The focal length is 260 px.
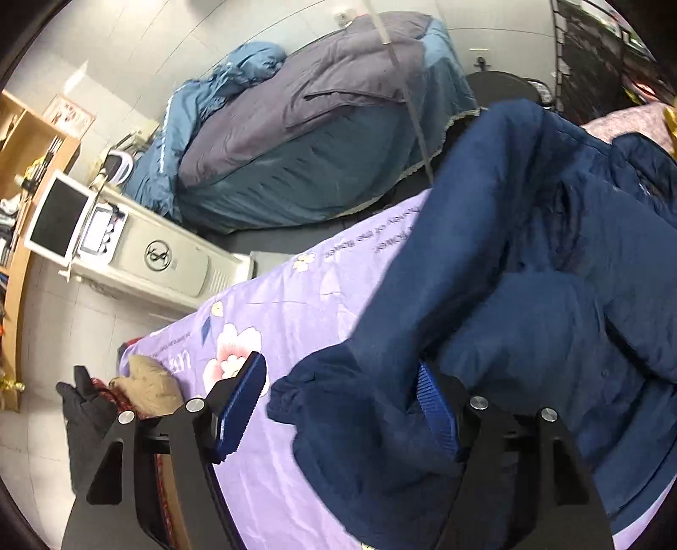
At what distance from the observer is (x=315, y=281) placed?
37.8cm

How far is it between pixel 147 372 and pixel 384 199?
0.970m

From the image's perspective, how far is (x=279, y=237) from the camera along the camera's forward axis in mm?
1423

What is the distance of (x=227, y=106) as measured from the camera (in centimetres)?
98.6

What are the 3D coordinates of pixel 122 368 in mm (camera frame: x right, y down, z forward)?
(-721, 282, 620)

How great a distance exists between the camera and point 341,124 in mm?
572

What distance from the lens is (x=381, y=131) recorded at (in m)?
0.577

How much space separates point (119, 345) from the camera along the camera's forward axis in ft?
4.005

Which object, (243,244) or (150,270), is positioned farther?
(243,244)

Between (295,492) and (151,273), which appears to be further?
(151,273)

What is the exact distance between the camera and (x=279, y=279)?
16.33 inches

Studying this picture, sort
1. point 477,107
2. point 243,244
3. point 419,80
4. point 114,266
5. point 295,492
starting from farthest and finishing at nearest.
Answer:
1. point 243,244
2. point 114,266
3. point 477,107
4. point 419,80
5. point 295,492

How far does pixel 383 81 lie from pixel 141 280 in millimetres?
1121

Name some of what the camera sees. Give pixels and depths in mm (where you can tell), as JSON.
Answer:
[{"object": "lilac flowered bedsheet", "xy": [271, 305], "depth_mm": 405}, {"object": "dark blue jacket", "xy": [529, 271]}]

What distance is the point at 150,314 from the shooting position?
3.717ft

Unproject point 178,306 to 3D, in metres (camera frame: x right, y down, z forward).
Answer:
(-0.769, 0.108, 1.096)

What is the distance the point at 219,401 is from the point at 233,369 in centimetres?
37.0

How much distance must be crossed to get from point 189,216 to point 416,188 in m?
1.260
